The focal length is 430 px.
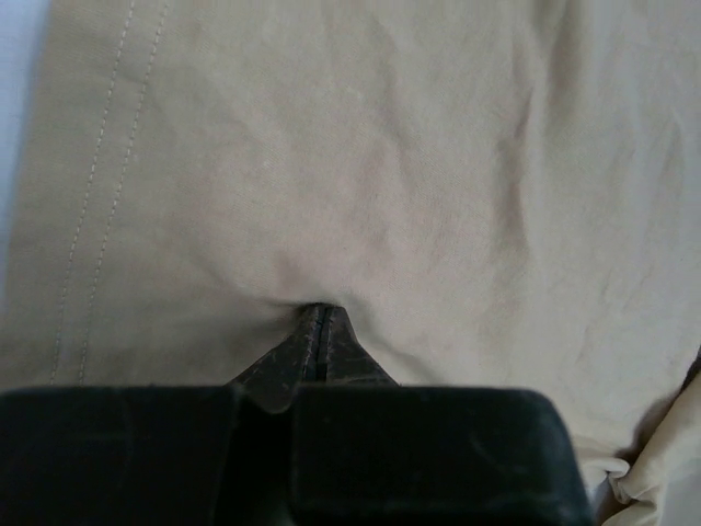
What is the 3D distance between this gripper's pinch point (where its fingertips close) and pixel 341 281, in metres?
0.013

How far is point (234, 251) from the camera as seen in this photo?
0.133m

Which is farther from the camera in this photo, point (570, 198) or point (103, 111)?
point (570, 198)

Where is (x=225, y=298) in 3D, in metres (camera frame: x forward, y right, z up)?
(0.137, -0.037, -0.010)

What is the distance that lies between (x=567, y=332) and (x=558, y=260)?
0.145 feet

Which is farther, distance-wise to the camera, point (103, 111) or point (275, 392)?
point (103, 111)

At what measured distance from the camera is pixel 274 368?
0.294ft

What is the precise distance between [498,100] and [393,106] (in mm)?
44

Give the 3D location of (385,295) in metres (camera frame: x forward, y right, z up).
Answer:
(0.162, 0.016, -0.011)

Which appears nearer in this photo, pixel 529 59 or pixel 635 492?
pixel 529 59

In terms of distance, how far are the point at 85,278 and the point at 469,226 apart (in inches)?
5.20

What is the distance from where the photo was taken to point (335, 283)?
152mm

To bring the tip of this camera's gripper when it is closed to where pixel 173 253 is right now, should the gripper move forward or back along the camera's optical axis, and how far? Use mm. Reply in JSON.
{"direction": "back", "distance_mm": 23}

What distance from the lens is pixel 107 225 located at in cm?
11.7

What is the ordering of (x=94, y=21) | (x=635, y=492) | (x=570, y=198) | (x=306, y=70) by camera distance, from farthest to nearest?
(x=635, y=492), (x=570, y=198), (x=306, y=70), (x=94, y=21)

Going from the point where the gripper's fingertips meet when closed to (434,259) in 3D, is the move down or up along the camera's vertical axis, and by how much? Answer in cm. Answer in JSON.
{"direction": "up", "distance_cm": 2.0}

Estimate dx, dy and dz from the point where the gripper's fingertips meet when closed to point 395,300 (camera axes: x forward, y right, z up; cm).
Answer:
(1.6, 2.6, 0.4)

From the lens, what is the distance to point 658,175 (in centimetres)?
20.5

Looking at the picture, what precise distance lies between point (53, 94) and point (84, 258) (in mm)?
42

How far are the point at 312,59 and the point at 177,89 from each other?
1.54 inches

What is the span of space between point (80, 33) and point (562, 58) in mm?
159

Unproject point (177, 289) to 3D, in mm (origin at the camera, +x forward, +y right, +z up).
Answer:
(131, -50, -7)

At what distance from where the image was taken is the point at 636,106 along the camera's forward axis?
0.605 ft

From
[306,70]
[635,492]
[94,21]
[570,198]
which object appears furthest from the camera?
[635,492]

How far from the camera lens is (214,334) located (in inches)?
5.51

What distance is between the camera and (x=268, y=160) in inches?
5.07

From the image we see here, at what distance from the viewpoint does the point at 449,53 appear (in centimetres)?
14.1
